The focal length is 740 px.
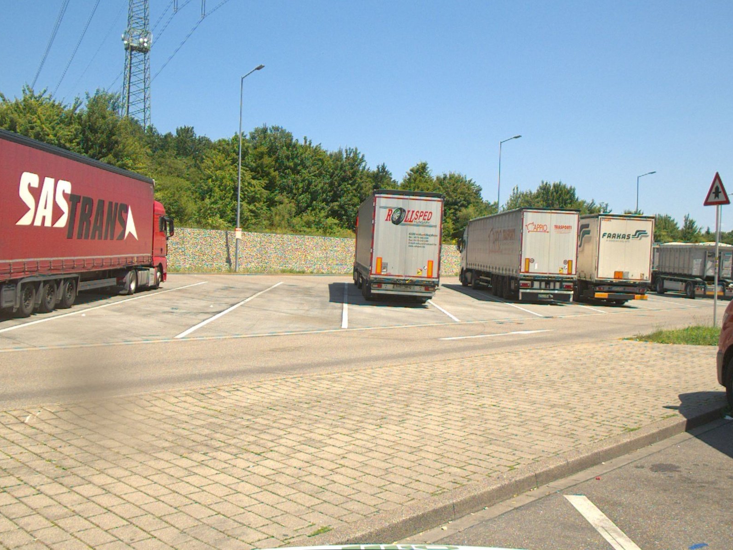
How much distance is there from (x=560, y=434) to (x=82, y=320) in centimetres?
1401

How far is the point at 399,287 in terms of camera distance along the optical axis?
27000 millimetres

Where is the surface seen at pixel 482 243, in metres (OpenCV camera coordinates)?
(6.41, -1.67, 40.79)

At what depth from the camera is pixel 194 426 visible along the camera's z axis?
6.39 metres

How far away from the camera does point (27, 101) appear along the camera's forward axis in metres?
44.0

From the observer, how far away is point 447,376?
958 centimetres

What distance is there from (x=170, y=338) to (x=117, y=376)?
223 inches

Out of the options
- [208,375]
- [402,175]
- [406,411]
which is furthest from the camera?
[402,175]

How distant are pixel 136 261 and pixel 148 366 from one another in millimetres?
15963

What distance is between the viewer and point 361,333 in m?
17.4

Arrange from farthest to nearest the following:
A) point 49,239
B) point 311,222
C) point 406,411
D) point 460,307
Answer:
point 311,222, point 460,307, point 49,239, point 406,411

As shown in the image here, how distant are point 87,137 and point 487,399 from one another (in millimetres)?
40725

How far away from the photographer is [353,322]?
2030cm

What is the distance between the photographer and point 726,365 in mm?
8681

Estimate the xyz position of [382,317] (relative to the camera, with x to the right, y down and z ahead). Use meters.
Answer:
(0.48, 1.24, 22.37)

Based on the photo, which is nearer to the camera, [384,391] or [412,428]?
[412,428]

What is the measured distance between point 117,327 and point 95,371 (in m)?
6.64

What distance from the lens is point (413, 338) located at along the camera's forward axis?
16166mm

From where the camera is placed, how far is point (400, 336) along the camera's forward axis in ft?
54.9

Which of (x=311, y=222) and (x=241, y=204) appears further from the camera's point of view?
(x=311, y=222)

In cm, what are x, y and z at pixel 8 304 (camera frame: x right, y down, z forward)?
(-802, 63, 1650)

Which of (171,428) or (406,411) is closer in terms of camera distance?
(171,428)

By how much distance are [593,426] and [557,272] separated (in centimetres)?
2594
